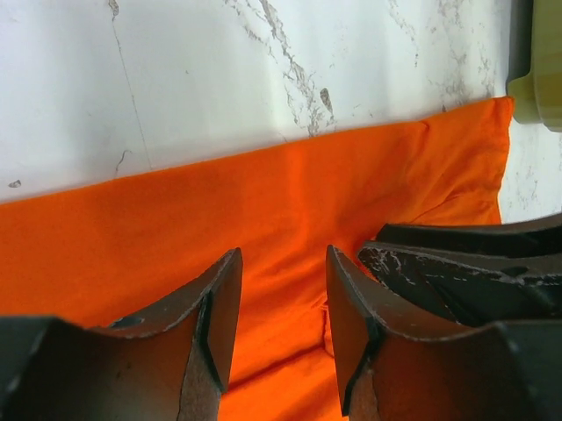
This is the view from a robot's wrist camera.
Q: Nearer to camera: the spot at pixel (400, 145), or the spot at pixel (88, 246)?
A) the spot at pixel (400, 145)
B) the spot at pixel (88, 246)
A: B
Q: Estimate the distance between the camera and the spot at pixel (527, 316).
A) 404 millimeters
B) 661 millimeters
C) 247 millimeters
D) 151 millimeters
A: D
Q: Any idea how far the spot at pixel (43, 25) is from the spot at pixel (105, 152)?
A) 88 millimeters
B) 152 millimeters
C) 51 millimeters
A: C
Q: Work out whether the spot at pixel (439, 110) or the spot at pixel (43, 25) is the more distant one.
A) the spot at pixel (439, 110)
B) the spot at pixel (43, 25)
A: A
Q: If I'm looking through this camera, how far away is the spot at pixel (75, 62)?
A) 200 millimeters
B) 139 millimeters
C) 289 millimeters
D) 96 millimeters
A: B
